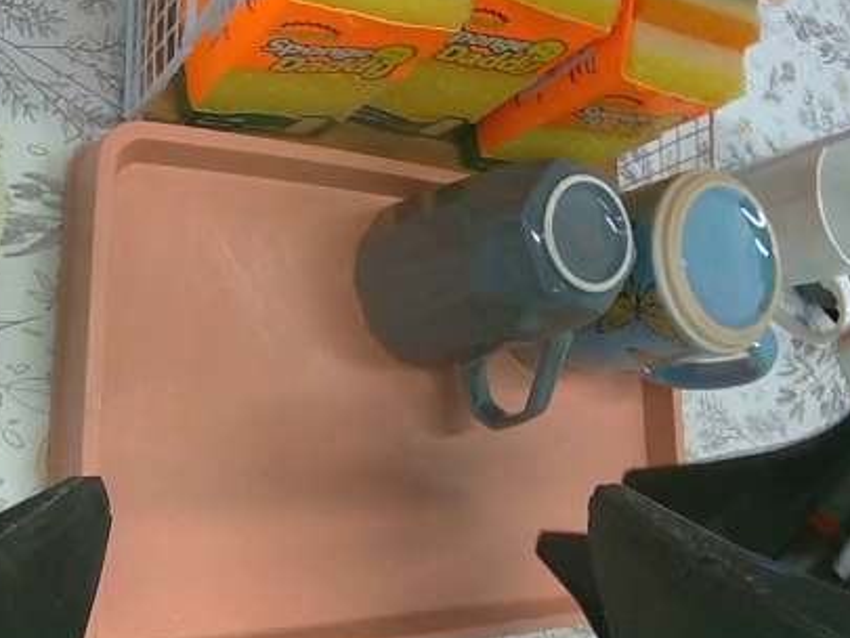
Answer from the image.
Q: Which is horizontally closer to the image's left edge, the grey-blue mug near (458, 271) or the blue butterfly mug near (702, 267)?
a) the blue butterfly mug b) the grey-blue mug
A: b
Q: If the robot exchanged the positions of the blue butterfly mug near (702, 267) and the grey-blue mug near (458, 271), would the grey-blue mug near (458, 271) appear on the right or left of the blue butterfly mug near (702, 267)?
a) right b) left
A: a
